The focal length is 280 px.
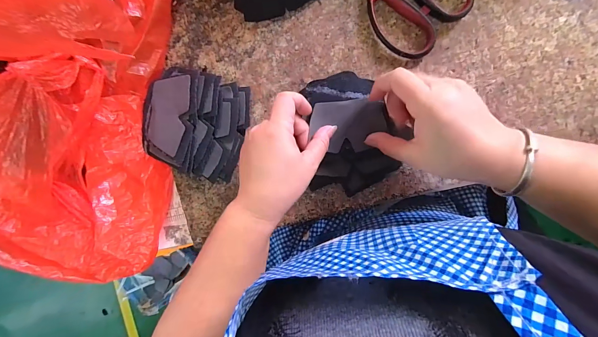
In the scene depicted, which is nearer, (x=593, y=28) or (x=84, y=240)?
(x=593, y=28)

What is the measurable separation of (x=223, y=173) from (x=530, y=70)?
356 mm

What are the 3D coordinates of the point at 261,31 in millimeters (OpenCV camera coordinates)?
(-44, -162, 330)

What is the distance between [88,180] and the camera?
0.341 m

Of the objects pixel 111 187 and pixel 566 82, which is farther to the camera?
pixel 111 187

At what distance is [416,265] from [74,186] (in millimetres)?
396

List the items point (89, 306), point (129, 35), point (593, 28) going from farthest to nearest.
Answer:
1. point (89, 306)
2. point (593, 28)
3. point (129, 35)

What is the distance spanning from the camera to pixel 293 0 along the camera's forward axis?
31.4cm

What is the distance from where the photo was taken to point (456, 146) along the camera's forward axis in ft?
0.739

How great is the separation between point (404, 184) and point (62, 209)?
41.0 centimetres

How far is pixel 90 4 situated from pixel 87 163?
0.203 m

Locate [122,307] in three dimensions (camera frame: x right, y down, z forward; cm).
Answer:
(-74.9, 58.9, 118.2)

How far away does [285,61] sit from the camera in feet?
1.080

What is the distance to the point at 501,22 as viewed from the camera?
0.292m

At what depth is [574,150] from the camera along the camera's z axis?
8.45 inches

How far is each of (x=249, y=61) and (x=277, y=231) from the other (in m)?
0.247

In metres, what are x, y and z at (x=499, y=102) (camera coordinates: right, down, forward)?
(0.213, -0.071, 0.297)

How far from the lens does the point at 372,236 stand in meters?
0.221

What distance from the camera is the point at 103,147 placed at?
0.339m

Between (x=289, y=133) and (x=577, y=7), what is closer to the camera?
(x=289, y=133)

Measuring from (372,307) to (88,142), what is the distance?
0.357 meters

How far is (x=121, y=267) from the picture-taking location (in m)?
0.363

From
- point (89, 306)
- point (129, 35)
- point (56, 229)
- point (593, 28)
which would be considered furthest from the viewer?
point (89, 306)
